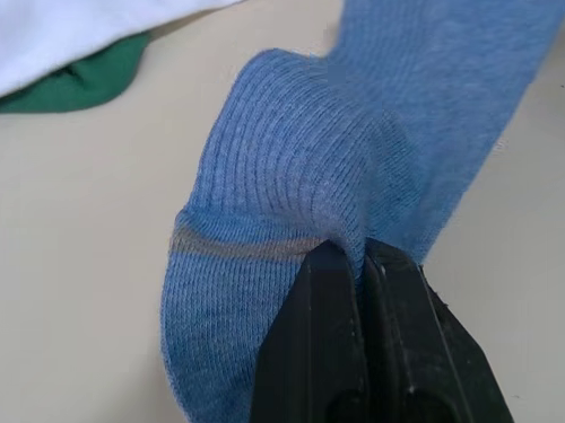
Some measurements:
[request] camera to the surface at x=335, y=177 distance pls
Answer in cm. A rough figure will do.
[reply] ~10 centimeters
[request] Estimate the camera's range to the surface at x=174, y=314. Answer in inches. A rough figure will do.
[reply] ~4 inches
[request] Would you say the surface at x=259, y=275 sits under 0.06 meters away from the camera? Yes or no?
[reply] no
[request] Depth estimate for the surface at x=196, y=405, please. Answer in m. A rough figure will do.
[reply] ~0.09 meters
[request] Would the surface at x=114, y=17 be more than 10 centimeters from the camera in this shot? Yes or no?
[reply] yes
